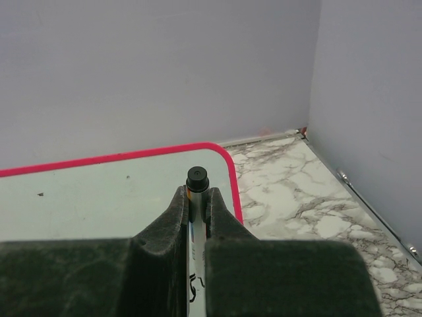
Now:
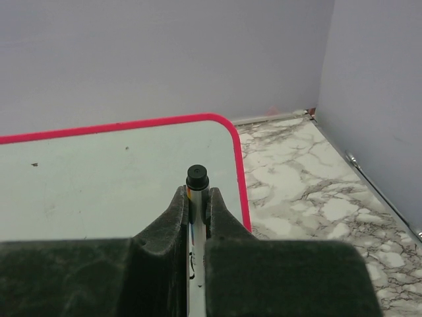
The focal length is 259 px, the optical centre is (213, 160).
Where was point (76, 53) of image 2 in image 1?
[76, 81]
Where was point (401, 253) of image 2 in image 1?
[393, 269]
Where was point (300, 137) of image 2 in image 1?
[292, 156]
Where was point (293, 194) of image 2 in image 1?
[287, 212]
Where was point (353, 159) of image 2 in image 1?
[344, 176]
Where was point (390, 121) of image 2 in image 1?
[376, 140]
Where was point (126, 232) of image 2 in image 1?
hidden
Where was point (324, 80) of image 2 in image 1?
[313, 101]
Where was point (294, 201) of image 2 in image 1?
[288, 220]
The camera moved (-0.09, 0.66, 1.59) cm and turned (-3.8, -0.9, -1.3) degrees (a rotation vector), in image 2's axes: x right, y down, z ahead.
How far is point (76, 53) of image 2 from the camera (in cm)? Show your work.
Same point in image 1: (76, 81)
Lens distortion: small
With the camera's turn undone = (76, 81) rotated by (3.8, 0.9, 1.3) degrees = (80, 59)
Disparity in y = 59 − 53 = 6 px, too small to triangulate
Depth by eye ≈ 49.7 cm
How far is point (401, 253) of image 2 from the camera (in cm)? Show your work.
Same point in image 1: (393, 269)
Lens distortion: small
With the camera's turn undone = (393, 269) rotated by (3.8, 0.9, 1.3) degrees = (392, 254)
Disparity in x = 392 − 401 = -9 px, too small to triangulate
Depth by eye ≈ 34.6 cm
